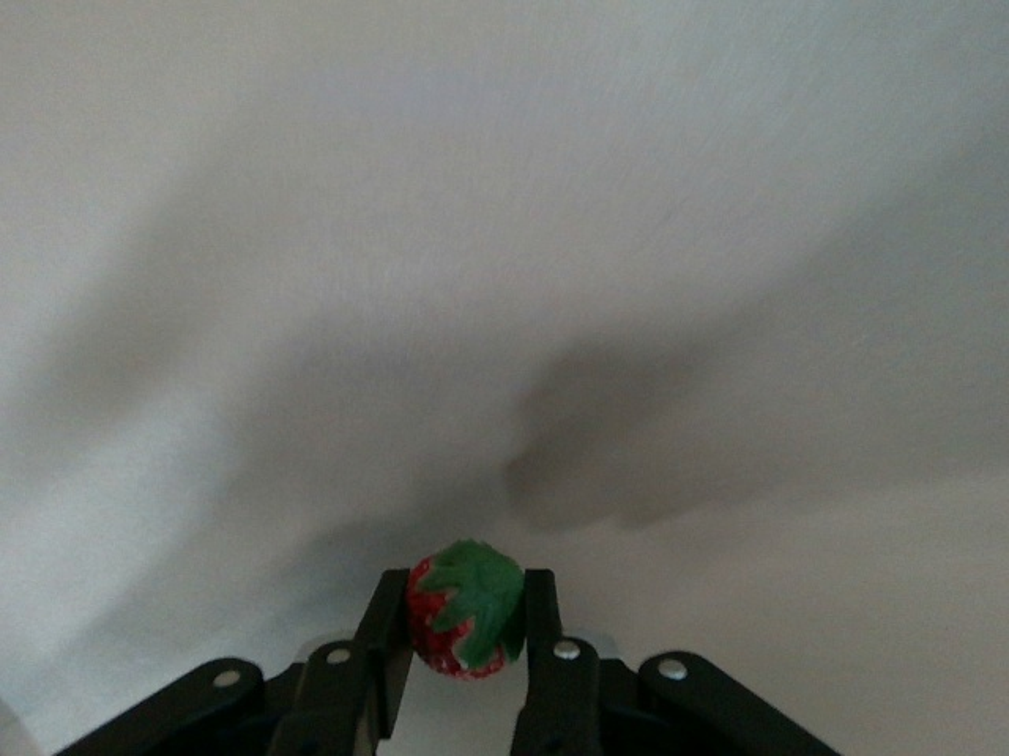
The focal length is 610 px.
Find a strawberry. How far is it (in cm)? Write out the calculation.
Pixel: (467, 613)
Opposite edges: (465, 539), (465, 678)
Span in pixels = 678 − 539 = 139 px
Actual span ≈ 3.3 cm
Depth = focal length × actual span / span in pixels = 610 × 3.3 / 139 = 14.5 cm
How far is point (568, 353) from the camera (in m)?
0.180
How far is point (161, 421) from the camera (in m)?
0.212
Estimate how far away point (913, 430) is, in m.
0.168
